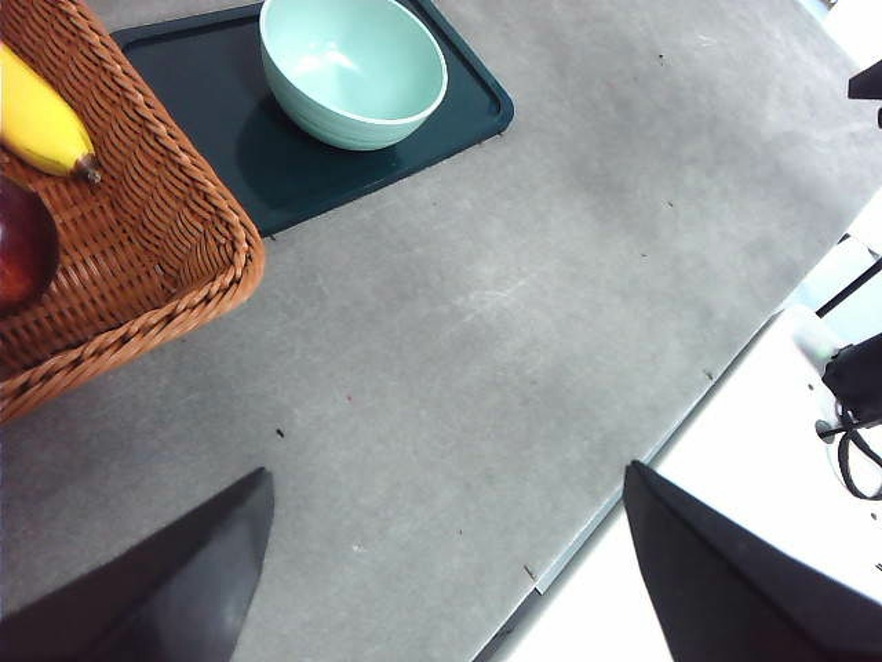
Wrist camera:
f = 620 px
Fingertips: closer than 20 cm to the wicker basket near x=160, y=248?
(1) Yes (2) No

(2) No

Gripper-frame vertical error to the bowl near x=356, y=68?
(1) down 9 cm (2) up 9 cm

(2) up 9 cm

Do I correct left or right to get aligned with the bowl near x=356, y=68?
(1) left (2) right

(1) left

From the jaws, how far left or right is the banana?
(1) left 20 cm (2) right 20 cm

(1) left 20 cm

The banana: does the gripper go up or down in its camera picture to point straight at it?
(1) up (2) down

(1) up

